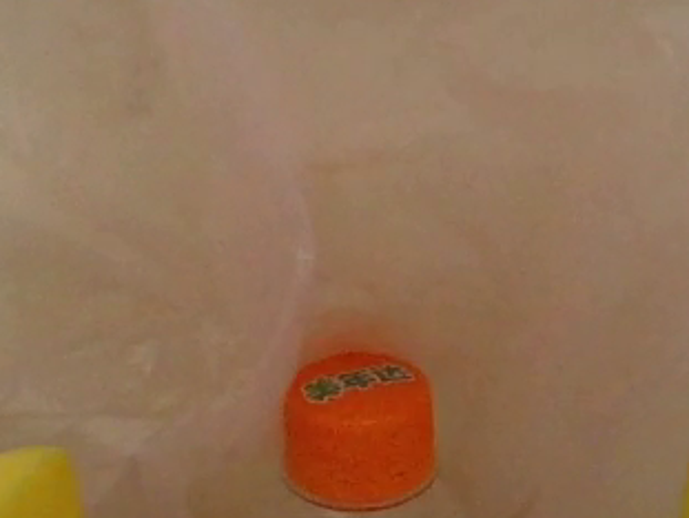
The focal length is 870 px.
Is it the lined bin located at <563, 74> or the surface at <366, 317> that's farther from the camera?
Answer: surface at <366, 317>
Is it the surface at <207, 474> or the surface at <43, 392> that's farther from the camera?
Answer: surface at <207, 474>
Is it the orange cap located at <360, 432> or the surface at <264, 14> that's farther from the camera?
Answer: orange cap located at <360, 432>
Is it the surface at <528, 468> or the surface at <326, 441> that's farther from the camera?
Answer: surface at <528, 468>
